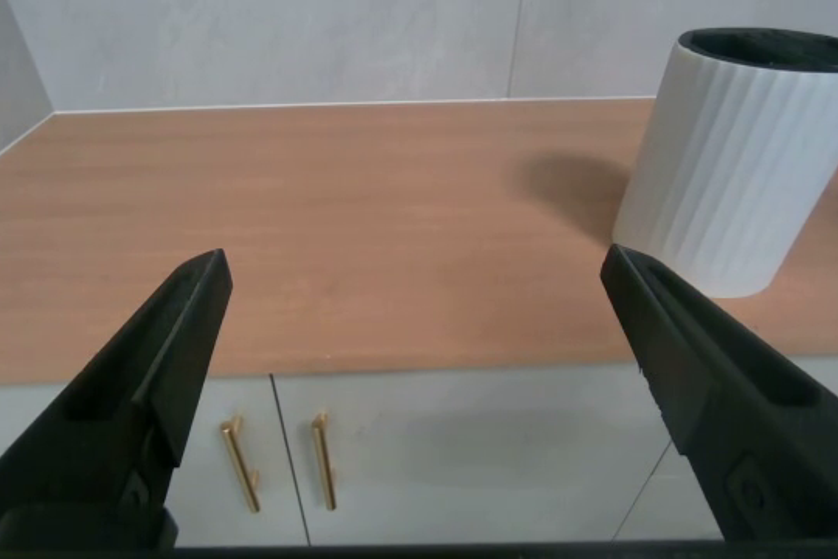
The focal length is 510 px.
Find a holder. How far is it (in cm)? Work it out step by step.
Pixel: (741, 156)
Edges: (658, 95), (823, 190)
Apparent size = √((823 - 658)² + (190 - 95)²) = 190 px
Real size ≈ 14.7 cm
Depth = focal length · real size / apparent size = 510 · 14.7 / 190 = 39.5 cm
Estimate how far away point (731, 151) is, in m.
0.384
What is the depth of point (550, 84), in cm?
87.0
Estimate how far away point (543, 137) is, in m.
0.762
